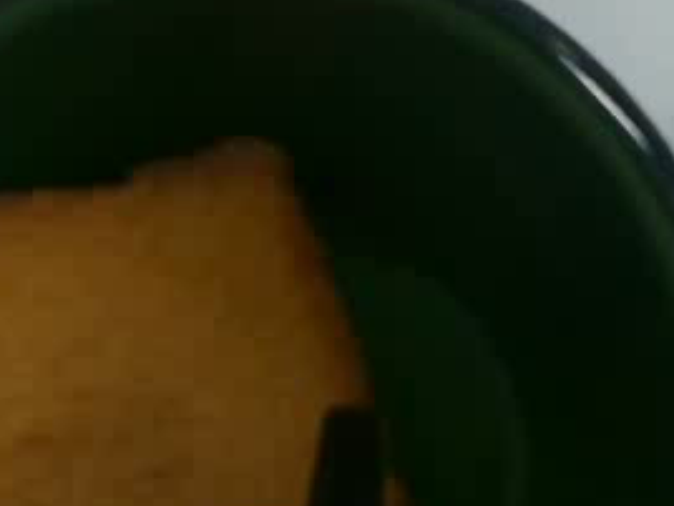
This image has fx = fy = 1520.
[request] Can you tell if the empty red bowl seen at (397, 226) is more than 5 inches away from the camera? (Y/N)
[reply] No empty red bowl in this image.
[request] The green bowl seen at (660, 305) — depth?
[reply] ~8.7 inches.
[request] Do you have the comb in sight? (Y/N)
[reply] N.
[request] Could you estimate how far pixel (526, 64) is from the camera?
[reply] ~8.9 inches.
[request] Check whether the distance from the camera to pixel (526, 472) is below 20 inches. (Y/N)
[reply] Y.
